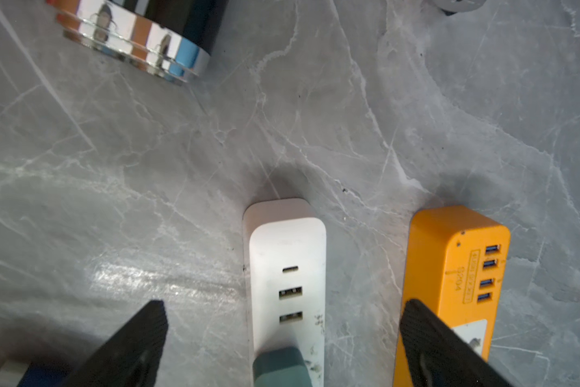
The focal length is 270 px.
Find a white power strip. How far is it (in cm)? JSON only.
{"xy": [285, 236], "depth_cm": 13.4}
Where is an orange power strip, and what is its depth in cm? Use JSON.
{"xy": [458, 242], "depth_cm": 15.8}
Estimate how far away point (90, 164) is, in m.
0.129
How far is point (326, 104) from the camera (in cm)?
15.3
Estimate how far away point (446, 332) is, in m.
0.079
